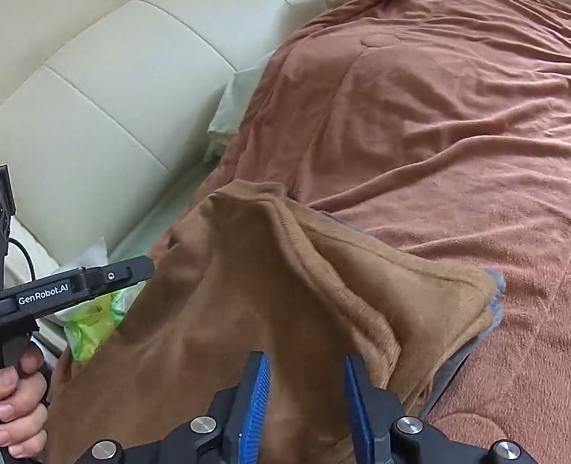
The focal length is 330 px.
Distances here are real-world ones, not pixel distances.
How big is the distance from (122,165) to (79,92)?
0.659 ft

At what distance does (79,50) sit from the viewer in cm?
57.4

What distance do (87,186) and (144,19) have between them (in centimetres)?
40.4

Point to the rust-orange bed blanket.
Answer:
(553, 182)

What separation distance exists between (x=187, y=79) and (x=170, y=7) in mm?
214

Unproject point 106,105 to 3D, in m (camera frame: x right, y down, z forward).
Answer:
(-0.377, -0.276, 0.615)

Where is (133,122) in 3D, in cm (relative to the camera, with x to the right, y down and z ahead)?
(-31.8, -23.6, 64.2)

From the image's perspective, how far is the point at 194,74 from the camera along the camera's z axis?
691mm

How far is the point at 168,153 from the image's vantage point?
685mm

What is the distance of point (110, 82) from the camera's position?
617mm

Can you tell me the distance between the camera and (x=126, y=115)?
0.635m

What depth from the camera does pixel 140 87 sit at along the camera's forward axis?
643 mm

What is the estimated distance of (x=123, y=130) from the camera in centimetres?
63.5

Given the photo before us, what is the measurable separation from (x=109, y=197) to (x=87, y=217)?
0.209 ft

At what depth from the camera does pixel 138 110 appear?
0.645m
